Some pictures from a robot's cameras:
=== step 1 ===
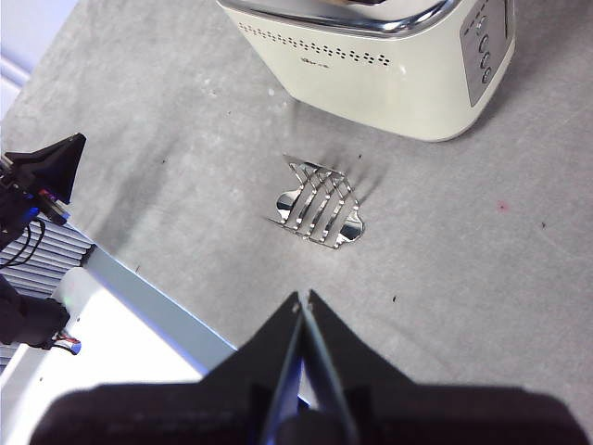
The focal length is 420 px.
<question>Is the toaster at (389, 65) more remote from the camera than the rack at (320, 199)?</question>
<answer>no</answer>
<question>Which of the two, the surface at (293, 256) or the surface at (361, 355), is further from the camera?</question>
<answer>the surface at (293, 256)</answer>
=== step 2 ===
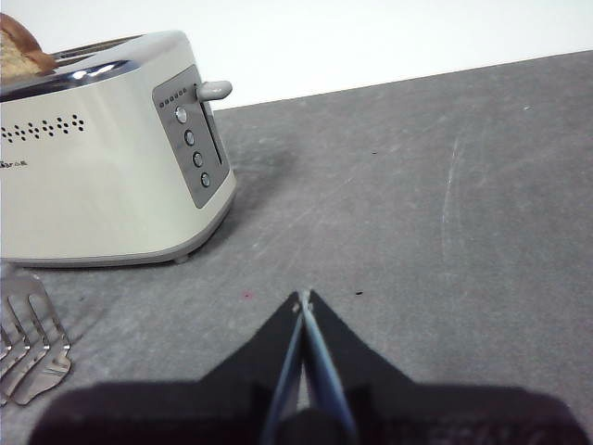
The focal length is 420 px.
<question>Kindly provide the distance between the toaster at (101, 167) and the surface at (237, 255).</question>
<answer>roughly 13.4 centimetres</answer>
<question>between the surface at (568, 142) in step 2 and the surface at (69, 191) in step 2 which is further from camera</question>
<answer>the surface at (568, 142) in step 2</answer>
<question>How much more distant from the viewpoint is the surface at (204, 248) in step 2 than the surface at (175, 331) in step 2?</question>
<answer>roughly 8.9 centimetres</answer>
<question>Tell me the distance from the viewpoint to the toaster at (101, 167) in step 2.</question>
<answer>roughly 32.8 centimetres</answer>
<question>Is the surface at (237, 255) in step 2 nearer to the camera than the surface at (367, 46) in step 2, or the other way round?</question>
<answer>the surface at (237, 255) in step 2</answer>
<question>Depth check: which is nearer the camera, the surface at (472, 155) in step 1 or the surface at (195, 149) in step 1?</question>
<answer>the surface at (472, 155) in step 1</answer>
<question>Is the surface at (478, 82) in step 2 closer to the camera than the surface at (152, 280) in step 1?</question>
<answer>no</answer>
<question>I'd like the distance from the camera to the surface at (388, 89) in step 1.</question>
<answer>roughly 36.1 centimetres</answer>
